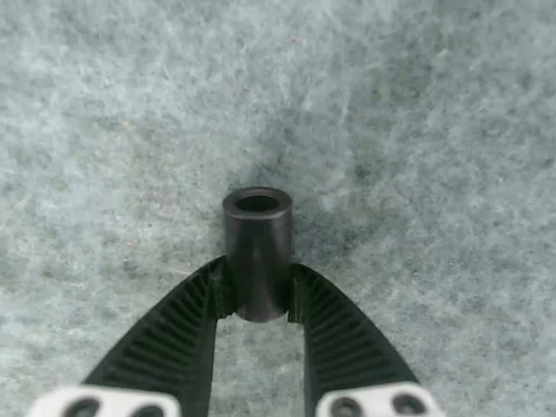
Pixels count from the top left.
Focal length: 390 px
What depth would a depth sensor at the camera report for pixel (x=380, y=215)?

4.7 inches

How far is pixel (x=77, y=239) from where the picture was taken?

4.8 inches

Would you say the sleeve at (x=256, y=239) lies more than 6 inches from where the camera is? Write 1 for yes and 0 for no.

0

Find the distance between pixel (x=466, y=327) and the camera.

5.2 inches

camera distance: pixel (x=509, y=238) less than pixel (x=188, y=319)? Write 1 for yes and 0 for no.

0

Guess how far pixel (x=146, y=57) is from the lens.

4.2 inches

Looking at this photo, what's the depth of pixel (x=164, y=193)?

4.7 inches

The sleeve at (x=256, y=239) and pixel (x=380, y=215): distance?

1.6 inches

